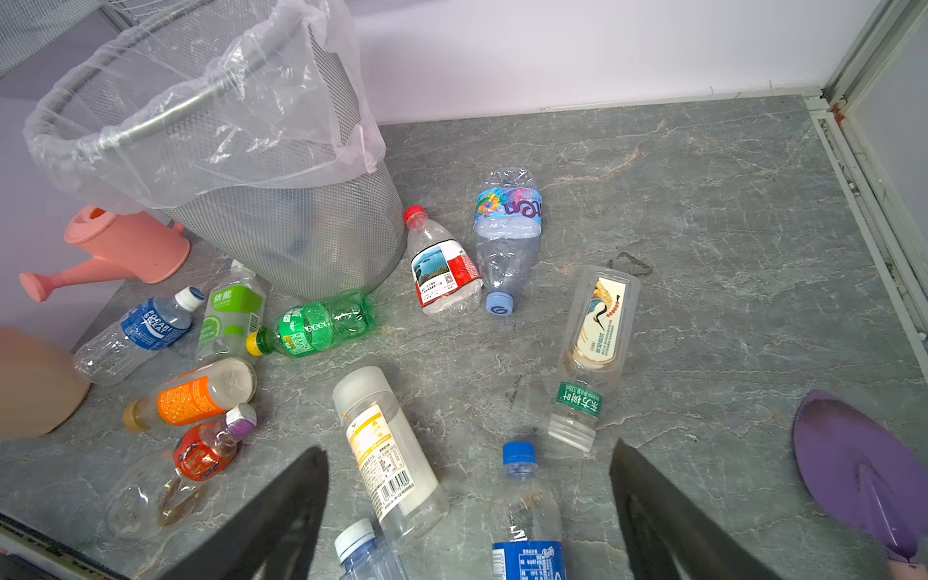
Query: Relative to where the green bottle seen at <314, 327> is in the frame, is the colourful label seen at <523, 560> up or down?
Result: down
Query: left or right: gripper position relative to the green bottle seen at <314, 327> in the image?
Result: right
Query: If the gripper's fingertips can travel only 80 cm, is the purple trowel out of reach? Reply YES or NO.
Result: NO
